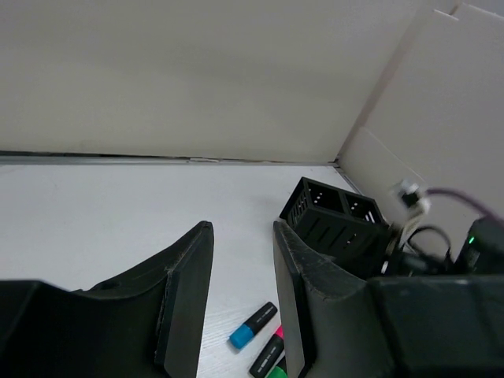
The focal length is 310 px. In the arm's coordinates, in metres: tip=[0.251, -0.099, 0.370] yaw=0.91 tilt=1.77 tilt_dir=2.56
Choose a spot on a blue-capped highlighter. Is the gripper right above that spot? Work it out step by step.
Blue-capped highlighter: pixel (246, 332)
Spot straight below the gripper: below the picture
Gap right in the picture ~ 0.121 m
Gap up in the picture ~ 0.136 m
Picture right, in the arm's axes = (cos(yaw), sin(yaw)) = (cos(0.91), sin(0.91)) = (0.614, 0.790)
Picture up, in the arm's axes = (-sin(yaw), cos(yaw)) = (-0.790, 0.614)
Move = gap right * picture right + gap up * picture up = 0.121 * (0.614, 0.790) + 0.136 * (-0.790, 0.614) = (-0.033, 0.179) m
Goal = tip + move = (0.251, -0.099) + (-0.033, 0.179) = (0.218, 0.080) m
Distance to move = sqrt((-0.033)**2 + 0.179**2) = 0.182 m
Lined up (within 0.02 m)? 0.182 >= 0.02, so no
